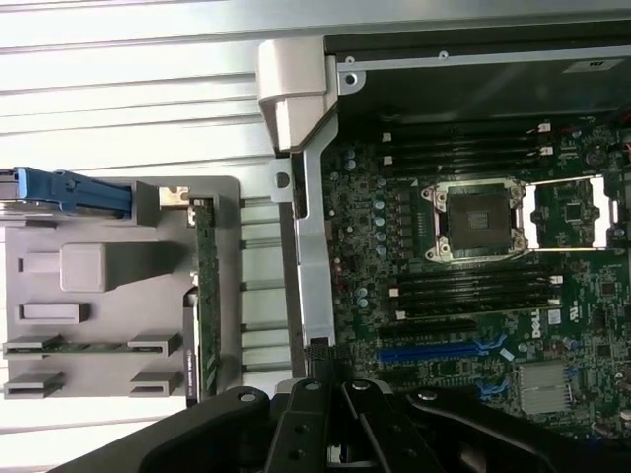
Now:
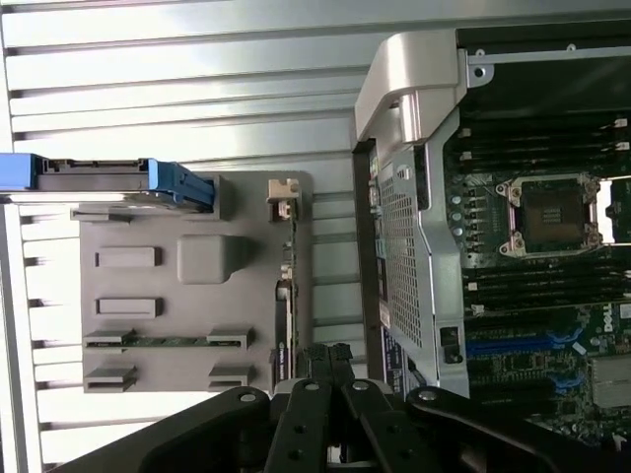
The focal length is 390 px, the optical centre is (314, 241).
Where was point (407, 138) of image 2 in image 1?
[282, 146]
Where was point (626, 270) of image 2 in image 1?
[551, 276]
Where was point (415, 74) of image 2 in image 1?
[283, 81]
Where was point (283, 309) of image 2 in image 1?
[191, 316]
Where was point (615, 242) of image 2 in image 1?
[540, 248]
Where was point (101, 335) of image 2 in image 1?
[22, 341]
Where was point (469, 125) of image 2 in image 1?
[390, 130]
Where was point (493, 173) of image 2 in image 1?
[418, 178]
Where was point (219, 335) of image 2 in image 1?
[141, 341]
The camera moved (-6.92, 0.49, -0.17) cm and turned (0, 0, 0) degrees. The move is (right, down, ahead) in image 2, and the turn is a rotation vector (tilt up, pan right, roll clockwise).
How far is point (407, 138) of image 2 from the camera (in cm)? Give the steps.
In image 1: (282, 146)
Lens distortion: small
Without the rotation = (282, 146) rotated by (0, 0, 0) degrees = (282, 146)
Disparity in x = 282 − 407 = -125 px
Pixels from centre = 282 − 314 = -32 px
Depth = (focal length × move right − pixels from centre × move ahead) / disparity = (390 × (-6.92) − (-32) × (-0.17)) / (-125) = (-2698.8 − 5.44) / (-125) = -2704.24 / (-125) = 21.6 cm
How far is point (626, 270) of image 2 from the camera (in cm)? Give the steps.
In image 1: (551, 276)
Lens distortion: small
Without the rotation = (551, 276) rotated by (0, 0, 0) degrees = (551, 276)
Disparity in x = 551 − 626 = -75 px
Pixels from centre = 551 − 314 = 237 px
Depth = (focal length × move right − pixels from centre × move ahead) / disparity = (390 × (-6.92) − 237 × (-0.17)) / (-75) = (-2698.8 − (-40.29)) / (-75) = -2658.51 / (-75) = 35.4 cm
